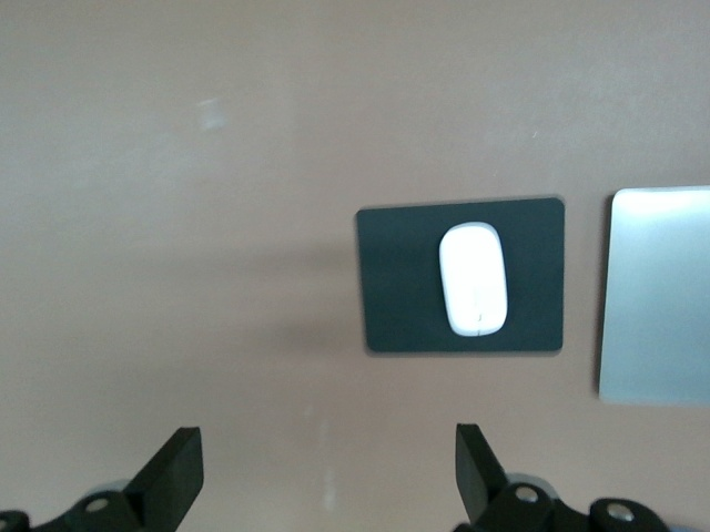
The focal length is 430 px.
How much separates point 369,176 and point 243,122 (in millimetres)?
145

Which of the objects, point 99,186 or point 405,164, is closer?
point 405,164

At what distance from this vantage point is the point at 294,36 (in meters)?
0.42

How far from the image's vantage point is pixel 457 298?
42.7 centimetres

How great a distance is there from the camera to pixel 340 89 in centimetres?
42.5

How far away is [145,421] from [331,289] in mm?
312

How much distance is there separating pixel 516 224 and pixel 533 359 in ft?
0.47

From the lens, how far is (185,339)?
51.6 centimetres

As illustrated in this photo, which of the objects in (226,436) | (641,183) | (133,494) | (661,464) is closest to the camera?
(133,494)

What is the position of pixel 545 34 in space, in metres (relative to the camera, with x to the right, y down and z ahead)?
(0.168, -0.213, 0.384)

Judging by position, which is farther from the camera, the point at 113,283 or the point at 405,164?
the point at 113,283

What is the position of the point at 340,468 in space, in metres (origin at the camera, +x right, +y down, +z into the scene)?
(-0.022, 0.238, 0.515)

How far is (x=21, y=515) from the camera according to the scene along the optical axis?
0.328 feet

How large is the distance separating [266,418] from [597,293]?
1.288ft

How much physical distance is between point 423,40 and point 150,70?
0.943 feet

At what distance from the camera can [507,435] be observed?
1.539 ft

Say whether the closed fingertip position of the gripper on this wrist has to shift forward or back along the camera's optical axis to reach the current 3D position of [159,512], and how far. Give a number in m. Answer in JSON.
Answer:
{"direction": "back", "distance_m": 0.047}

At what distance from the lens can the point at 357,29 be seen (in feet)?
1.35

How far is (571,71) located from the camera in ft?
1.27

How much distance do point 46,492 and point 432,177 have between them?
0.69 metres

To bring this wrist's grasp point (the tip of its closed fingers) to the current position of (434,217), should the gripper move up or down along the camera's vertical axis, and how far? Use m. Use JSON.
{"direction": "up", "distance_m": 0.116}

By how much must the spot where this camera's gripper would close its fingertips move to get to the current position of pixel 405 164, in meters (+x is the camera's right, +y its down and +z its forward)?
(0.057, -0.168, 0.265)

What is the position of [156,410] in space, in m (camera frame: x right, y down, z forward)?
(-0.257, 0.179, 0.546)

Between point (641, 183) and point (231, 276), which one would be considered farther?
point (231, 276)

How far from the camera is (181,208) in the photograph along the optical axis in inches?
18.94

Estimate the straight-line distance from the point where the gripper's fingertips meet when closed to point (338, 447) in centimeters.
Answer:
37.6

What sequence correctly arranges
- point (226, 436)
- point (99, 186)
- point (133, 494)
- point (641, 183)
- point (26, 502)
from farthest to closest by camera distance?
point (26, 502)
point (226, 436)
point (99, 186)
point (641, 183)
point (133, 494)
